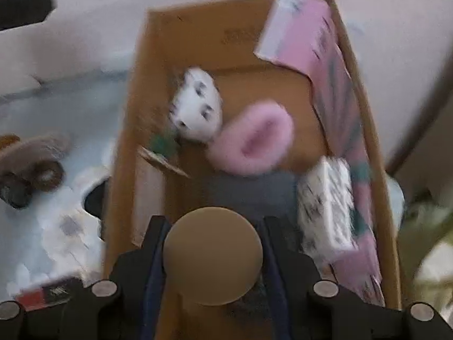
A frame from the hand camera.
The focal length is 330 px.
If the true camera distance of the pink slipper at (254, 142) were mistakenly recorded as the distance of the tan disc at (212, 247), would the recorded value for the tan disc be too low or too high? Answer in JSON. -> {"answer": "too high"}
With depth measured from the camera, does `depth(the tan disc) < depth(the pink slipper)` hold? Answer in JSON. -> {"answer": "yes"}
